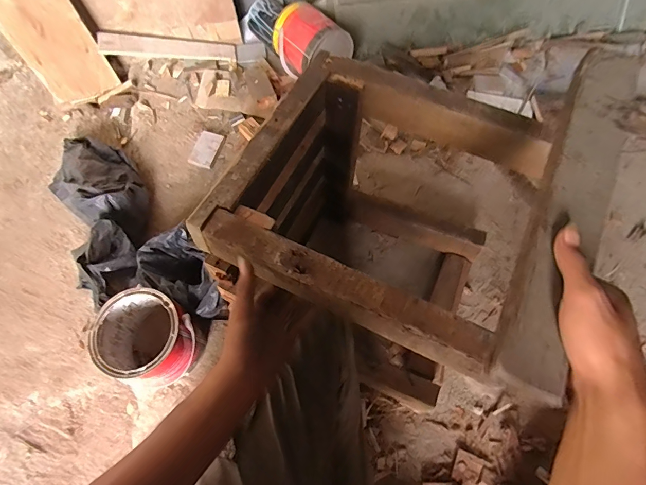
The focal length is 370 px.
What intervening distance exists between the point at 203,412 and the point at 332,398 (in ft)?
0.60

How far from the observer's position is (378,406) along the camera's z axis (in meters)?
0.73

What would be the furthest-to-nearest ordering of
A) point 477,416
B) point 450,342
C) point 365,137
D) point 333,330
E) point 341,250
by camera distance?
point 365,137 > point 341,250 > point 477,416 > point 333,330 > point 450,342

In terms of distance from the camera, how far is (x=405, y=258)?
0.88m

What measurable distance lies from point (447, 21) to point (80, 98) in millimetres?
1047

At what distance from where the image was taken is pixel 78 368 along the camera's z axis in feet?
2.60

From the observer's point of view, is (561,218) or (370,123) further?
(370,123)

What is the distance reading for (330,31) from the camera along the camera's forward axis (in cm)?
91.4

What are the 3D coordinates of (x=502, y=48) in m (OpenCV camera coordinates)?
(0.515, -0.554, 1.066)

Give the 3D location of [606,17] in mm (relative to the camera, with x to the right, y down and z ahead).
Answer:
(837, -665, 1101)

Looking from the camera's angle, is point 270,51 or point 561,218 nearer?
point 561,218

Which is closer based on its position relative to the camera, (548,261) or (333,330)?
(548,261)

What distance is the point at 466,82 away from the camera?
1.04 m

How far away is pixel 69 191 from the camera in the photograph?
0.82 m

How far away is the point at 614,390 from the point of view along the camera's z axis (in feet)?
0.82

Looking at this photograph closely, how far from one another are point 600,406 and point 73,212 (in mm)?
1055

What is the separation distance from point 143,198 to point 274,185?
0.46 meters

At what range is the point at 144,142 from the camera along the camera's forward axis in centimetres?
98.8

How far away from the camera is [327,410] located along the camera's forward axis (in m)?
0.48

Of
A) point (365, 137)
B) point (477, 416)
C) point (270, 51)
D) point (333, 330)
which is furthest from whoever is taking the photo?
point (270, 51)

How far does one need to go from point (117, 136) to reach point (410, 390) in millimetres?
980

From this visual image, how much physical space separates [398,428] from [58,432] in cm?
68.1

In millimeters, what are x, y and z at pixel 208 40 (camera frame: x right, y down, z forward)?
(-330, -581, 1075)
